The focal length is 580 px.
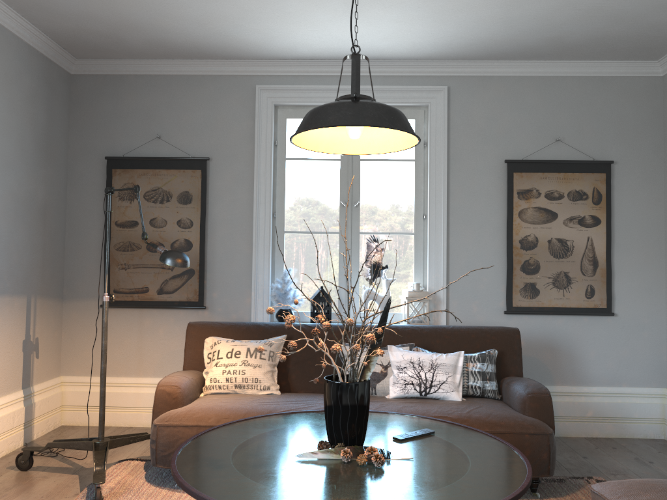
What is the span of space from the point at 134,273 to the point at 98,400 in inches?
38.3

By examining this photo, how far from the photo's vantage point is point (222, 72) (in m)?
4.38

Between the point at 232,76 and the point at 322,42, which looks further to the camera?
the point at 232,76

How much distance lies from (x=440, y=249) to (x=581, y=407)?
4.98 feet

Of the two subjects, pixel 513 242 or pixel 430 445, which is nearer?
pixel 430 445

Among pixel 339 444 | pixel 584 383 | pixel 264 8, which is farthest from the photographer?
pixel 584 383

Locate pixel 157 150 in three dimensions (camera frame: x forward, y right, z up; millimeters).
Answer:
(4388, -1338, 731)

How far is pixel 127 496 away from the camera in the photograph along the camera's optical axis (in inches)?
114

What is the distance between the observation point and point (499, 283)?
4.26 metres

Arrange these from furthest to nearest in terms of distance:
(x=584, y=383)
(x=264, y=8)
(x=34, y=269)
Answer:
(x=584, y=383) → (x=34, y=269) → (x=264, y=8)

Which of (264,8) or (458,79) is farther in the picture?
(458,79)

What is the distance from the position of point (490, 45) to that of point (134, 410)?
3654mm

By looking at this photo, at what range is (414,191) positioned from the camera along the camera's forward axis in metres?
4.36

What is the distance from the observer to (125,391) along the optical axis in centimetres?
428

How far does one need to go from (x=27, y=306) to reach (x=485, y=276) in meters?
3.21

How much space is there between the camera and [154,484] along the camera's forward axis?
9.96 feet

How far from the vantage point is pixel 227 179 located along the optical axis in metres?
4.36

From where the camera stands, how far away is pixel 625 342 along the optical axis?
4.22 m

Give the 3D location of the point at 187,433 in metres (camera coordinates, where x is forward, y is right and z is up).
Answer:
(2.96, -0.75, -0.96)

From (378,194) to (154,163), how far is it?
1701 mm

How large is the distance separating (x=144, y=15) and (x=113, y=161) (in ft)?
3.95

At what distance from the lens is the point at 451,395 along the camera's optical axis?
10.8ft

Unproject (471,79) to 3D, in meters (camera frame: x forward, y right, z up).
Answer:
(4.34, 1.04, 1.25)
